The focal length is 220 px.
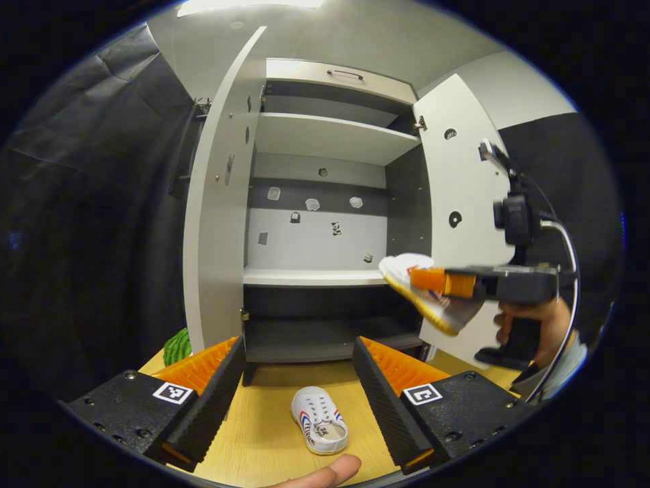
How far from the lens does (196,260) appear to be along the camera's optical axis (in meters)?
0.156

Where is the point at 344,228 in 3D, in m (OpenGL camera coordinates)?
(0.067, 0.060, -0.743)

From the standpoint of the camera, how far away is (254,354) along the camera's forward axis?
37.3 cm

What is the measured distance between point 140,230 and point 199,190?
660 mm

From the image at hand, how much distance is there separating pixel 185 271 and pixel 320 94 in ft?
2.228

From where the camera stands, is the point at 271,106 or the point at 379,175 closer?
the point at 271,106

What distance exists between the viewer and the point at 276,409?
1.030ft

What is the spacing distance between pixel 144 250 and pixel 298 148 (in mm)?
682

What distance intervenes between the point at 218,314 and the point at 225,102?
27.0 centimetres

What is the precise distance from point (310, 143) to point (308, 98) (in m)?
0.183

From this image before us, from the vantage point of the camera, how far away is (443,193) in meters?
0.471

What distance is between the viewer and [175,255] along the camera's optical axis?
744mm

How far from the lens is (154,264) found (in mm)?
620

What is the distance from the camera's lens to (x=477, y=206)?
36.5 centimetres

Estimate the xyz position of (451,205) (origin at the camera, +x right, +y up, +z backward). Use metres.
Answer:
(0.303, 0.104, -0.443)

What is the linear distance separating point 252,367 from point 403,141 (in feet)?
2.620

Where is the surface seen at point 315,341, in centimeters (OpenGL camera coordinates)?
(-1.6, -26.2, -46.3)

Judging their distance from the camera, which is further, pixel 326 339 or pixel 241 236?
pixel 326 339

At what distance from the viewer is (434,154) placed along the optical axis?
48.5 centimetres

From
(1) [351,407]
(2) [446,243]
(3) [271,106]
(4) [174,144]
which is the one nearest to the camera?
(1) [351,407]

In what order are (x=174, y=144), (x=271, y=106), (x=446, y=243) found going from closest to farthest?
(x=446, y=243), (x=271, y=106), (x=174, y=144)

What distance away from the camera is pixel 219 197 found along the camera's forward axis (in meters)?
0.211

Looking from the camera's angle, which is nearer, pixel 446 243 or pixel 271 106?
pixel 446 243
